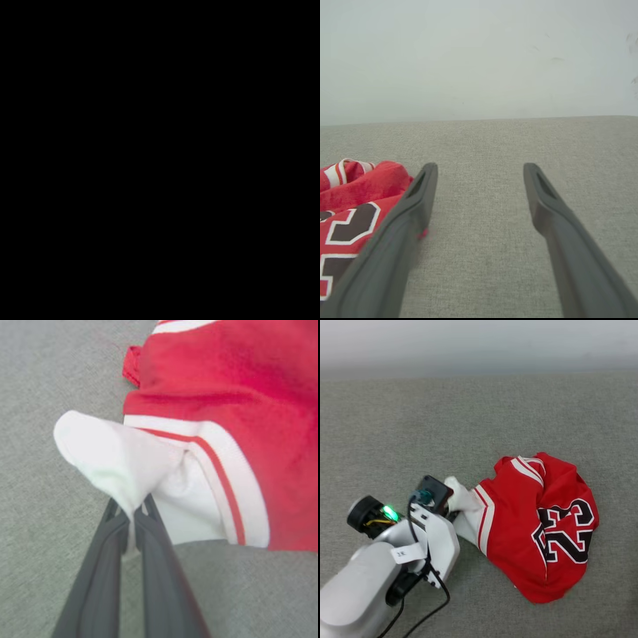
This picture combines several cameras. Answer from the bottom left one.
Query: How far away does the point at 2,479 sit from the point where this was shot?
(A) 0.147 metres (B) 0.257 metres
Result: (A)
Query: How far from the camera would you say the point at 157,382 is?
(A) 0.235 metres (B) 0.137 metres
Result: (B)
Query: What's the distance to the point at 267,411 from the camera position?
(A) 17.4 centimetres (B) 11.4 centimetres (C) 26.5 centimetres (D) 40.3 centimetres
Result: (B)
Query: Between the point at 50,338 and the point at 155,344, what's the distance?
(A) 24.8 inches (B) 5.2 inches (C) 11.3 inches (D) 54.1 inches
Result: (B)
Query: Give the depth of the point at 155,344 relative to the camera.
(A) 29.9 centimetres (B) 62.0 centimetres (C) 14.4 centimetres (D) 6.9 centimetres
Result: (C)
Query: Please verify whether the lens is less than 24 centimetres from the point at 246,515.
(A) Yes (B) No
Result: (A)
